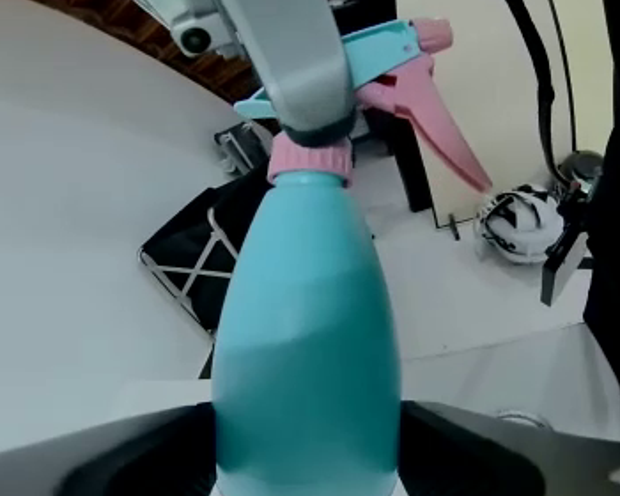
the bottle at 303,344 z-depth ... 0.06 m.
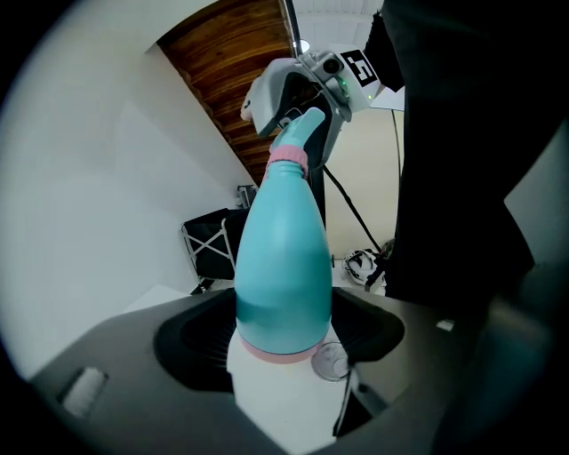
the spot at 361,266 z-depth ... 1.09 m.
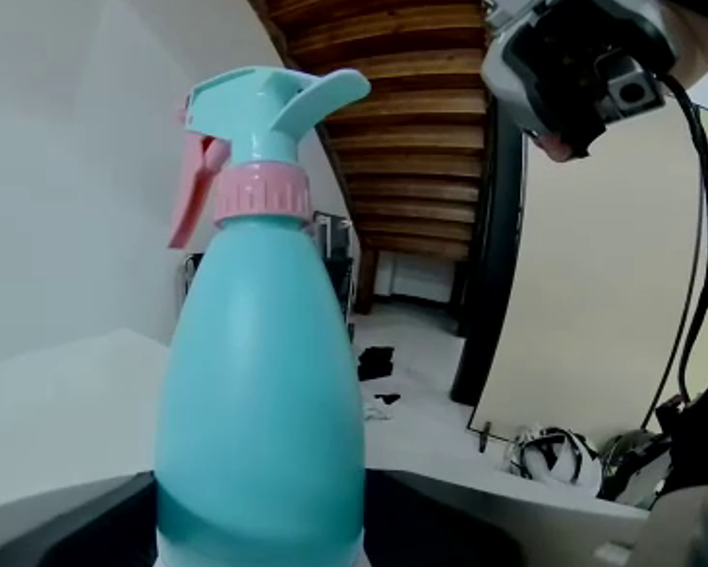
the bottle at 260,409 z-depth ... 0.06 m.
